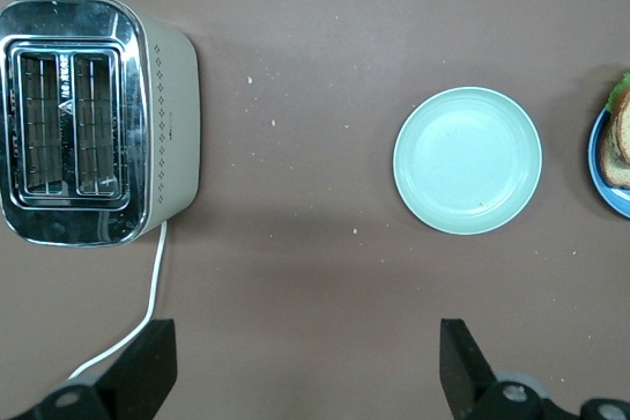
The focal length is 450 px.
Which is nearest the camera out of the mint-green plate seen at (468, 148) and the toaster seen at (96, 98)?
The toaster.
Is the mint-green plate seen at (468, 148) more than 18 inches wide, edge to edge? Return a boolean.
False
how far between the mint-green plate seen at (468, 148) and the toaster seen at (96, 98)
18.0 inches.
